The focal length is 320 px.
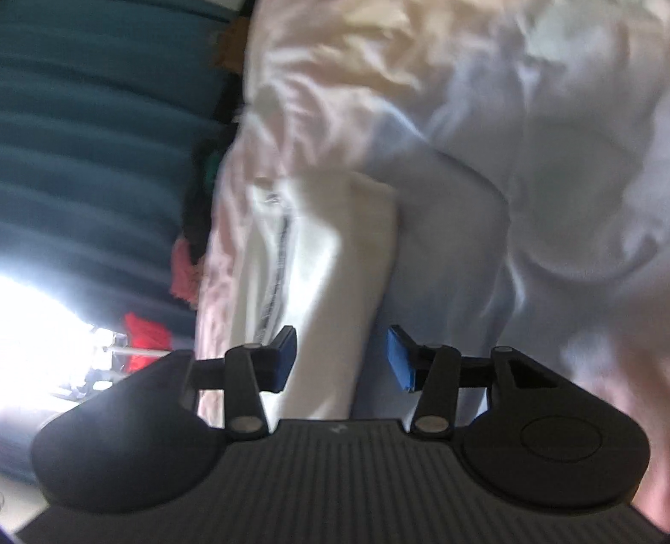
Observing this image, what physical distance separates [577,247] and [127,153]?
5.326 feet

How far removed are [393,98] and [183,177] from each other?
1.389 m

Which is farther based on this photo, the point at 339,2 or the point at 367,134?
the point at 339,2

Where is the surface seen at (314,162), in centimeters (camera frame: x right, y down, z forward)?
(-2.2, -11.9, 33.1)

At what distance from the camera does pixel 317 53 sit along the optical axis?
35.8 cm

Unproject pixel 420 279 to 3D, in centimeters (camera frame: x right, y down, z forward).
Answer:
(5.1, 0.5, 18.5)

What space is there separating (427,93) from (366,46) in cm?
13.7

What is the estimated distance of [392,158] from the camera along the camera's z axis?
0.233m

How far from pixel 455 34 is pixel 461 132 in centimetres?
10.5

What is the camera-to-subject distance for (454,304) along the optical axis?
0.539 ft

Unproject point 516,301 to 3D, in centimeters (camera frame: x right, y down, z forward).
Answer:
(8.8, 1.5, 13.6)

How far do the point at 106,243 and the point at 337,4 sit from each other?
4.635 feet

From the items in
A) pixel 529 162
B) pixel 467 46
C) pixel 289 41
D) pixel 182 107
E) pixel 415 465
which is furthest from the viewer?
pixel 182 107

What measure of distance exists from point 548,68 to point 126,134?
160.9 cm

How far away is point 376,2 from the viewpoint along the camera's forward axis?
285 mm

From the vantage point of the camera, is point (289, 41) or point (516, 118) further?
point (289, 41)

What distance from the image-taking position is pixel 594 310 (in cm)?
10.3

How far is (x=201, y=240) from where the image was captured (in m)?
1.138

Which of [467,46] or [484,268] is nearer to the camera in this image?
[484,268]

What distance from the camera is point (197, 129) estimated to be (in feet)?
4.352

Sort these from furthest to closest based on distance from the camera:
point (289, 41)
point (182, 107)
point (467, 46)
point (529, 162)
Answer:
point (182, 107), point (289, 41), point (467, 46), point (529, 162)

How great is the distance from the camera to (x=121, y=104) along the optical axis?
3.634 feet

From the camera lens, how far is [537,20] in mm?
134
